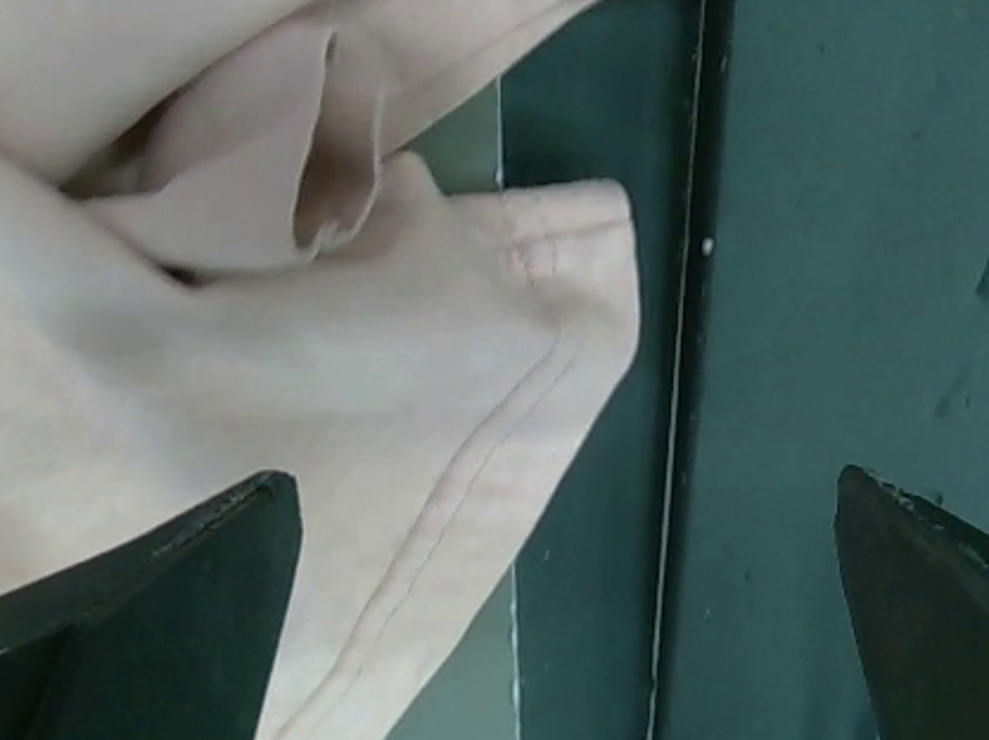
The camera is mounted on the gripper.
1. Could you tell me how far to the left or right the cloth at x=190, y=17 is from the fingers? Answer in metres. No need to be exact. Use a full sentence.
In the left-right direction, the cloth at x=190, y=17 is displaced from the claw by 0.06 m left.
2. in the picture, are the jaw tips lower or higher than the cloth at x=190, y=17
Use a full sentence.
In the picture, the jaw tips appear lower than the cloth at x=190, y=17.
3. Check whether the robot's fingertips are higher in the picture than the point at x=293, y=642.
Yes.
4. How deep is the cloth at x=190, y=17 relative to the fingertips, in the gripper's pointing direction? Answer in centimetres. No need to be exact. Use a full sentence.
The along-axis distance from the fingertips to the cloth at x=190, y=17 works out to 5 cm.
